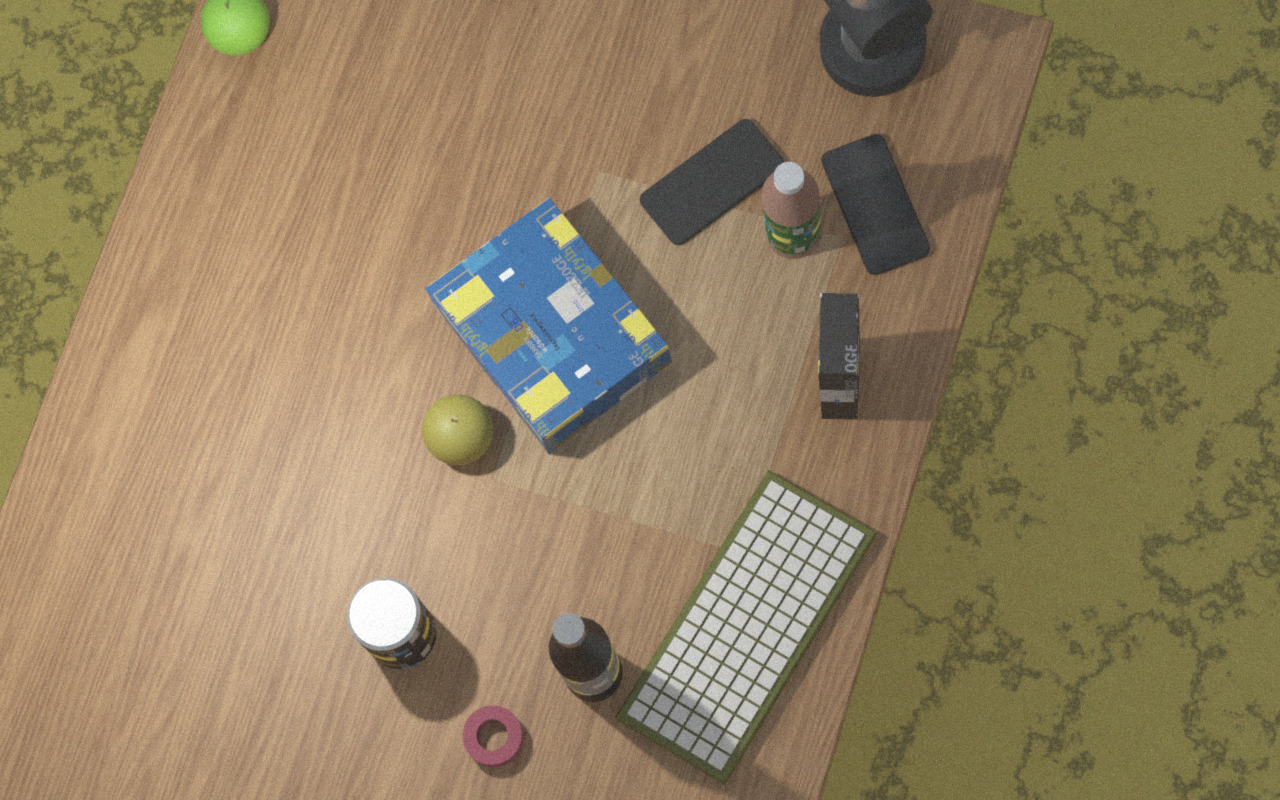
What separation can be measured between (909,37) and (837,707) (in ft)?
2.29

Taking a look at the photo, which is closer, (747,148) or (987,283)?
(747,148)

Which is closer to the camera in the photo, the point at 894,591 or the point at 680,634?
the point at 680,634

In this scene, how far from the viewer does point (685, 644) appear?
2.71m

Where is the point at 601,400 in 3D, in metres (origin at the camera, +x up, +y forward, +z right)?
(-0.001, 2.760, -0.040)

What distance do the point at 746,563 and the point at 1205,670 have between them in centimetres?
93.9

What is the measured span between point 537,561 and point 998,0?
1.32 metres

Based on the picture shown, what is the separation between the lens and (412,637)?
2.65 metres

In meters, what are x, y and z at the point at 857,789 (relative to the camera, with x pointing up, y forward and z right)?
(-0.498, 3.410, 0.278)

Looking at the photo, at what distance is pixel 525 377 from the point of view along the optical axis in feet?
9.04

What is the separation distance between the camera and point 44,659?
278.1cm

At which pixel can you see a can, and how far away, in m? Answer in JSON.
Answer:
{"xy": [391, 623], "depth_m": 2.647}

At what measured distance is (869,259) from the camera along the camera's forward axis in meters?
2.82

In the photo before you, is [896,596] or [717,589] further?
[896,596]

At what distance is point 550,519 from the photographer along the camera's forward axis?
9.109ft

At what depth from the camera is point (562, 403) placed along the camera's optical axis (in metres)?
2.75

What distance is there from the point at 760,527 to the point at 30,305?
1385 millimetres

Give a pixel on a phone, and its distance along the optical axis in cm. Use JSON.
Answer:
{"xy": [875, 204], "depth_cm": 283.3}

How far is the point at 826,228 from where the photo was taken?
9.315ft
